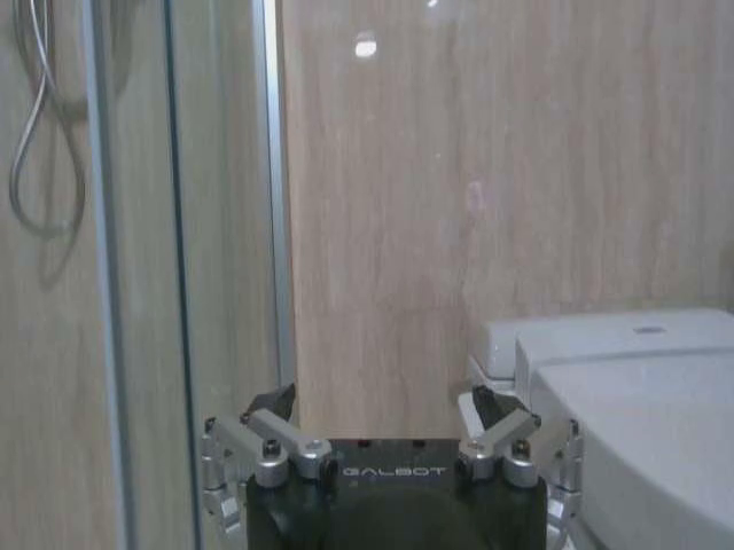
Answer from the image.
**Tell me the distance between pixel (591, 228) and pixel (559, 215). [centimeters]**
Approximately 7.0 cm.

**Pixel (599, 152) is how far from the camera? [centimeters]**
Pixel (599, 152) sits about 75.4 cm away.

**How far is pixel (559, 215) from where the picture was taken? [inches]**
30.0 in from the camera.

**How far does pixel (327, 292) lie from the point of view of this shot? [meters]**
0.798 m, roughly.

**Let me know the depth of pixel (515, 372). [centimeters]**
It's 55.3 cm away.

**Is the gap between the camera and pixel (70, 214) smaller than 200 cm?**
Yes.

